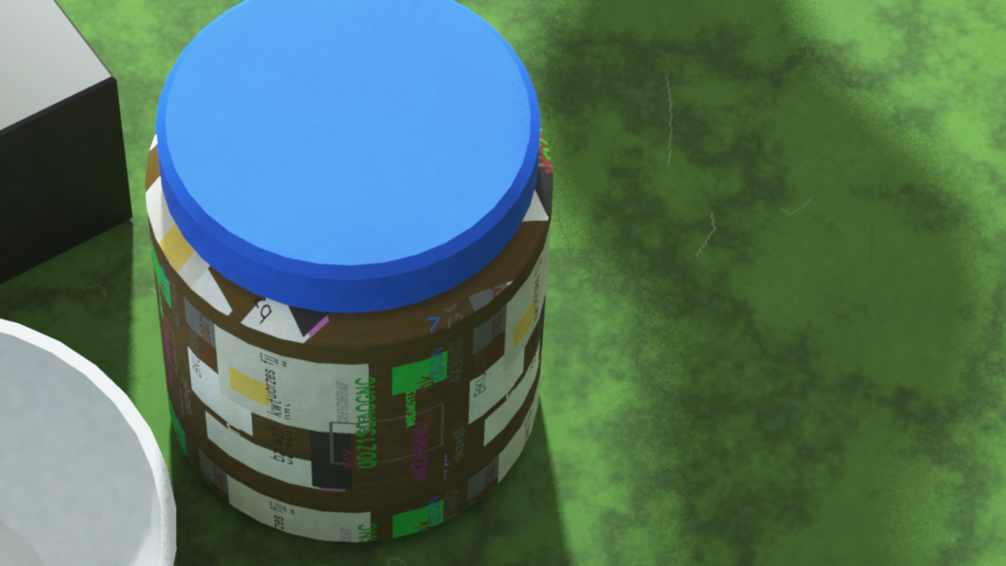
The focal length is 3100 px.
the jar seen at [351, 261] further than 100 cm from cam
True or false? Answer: false
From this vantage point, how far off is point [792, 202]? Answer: 72 cm
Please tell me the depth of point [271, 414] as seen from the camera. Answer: 62 cm
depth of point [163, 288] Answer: 62 cm
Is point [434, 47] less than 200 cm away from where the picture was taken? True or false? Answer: true
